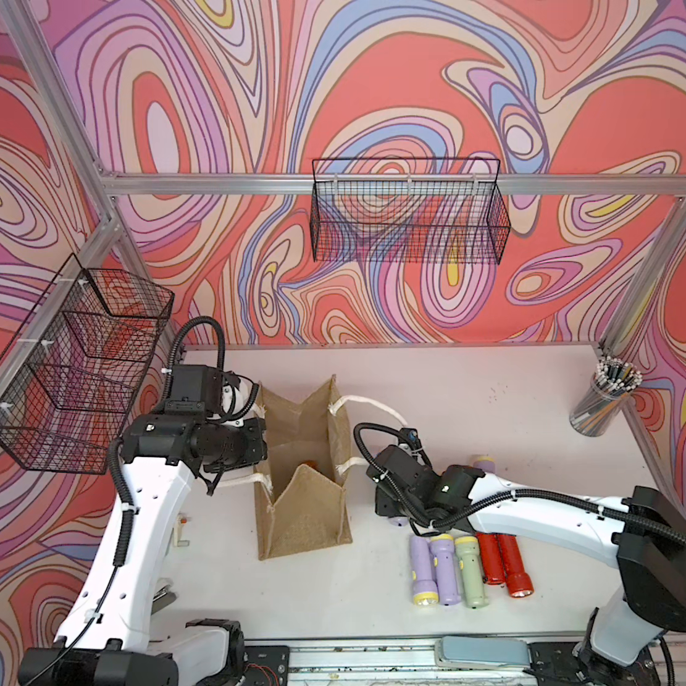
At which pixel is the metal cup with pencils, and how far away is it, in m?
(613, 381), 0.920 m
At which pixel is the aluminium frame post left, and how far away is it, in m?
(118, 215), 0.946 m
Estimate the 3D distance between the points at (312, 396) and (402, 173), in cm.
49.4
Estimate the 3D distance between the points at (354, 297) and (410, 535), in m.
0.599
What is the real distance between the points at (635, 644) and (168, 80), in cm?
112.5
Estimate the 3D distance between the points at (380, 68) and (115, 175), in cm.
54.5
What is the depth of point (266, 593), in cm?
83.7
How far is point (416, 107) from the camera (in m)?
0.839
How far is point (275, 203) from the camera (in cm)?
95.8
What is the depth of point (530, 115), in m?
0.844
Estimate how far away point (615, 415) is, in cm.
100.0
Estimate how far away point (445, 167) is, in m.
0.912
